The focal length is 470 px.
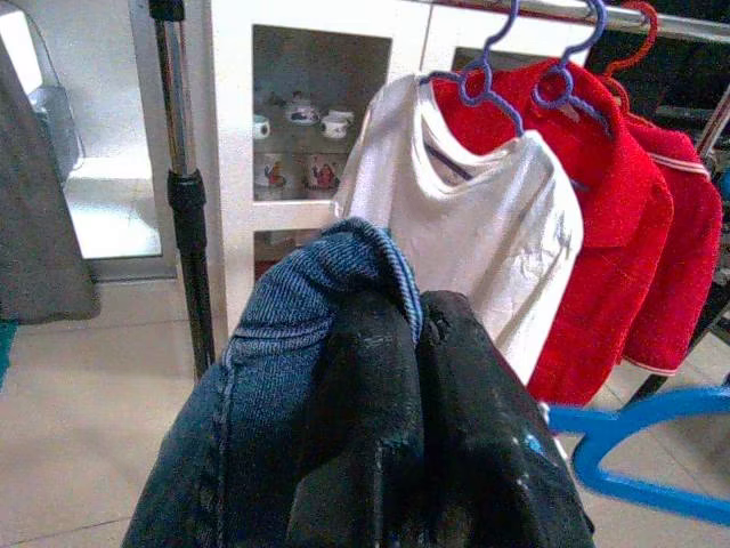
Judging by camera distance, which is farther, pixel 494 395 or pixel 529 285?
pixel 529 285

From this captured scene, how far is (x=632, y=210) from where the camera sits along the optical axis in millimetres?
474

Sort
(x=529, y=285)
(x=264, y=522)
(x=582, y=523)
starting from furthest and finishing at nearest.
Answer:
(x=529, y=285)
(x=264, y=522)
(x=582, y=523)

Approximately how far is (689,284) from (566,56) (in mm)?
296

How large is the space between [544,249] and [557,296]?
0.157 feet

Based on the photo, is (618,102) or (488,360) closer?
(488,360)

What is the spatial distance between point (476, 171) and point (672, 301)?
289 millimetres

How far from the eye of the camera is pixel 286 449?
8.6 cm

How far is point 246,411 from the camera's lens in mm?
88

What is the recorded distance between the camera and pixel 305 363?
0.295 feet

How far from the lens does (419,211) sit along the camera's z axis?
53.6 cm

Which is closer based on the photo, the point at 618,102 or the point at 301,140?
the point at 618,102

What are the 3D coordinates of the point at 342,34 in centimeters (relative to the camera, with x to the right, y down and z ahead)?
(-4.3, -40.9, 78.0)

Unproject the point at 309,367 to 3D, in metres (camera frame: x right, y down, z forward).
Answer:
(-0.011, 0.018, 0.090)

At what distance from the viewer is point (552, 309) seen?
0.427 metres

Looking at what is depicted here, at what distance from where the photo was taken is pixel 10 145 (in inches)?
35.90

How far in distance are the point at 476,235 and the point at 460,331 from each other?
0.406m

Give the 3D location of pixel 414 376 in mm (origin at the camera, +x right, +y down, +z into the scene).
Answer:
(7, 14, 66)

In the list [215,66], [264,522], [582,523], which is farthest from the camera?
[215,66]

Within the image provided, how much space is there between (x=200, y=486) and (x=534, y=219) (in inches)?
14.86

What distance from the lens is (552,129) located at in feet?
1.608

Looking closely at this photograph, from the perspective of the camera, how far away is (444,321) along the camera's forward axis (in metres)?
0.083

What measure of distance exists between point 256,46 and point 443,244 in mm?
497
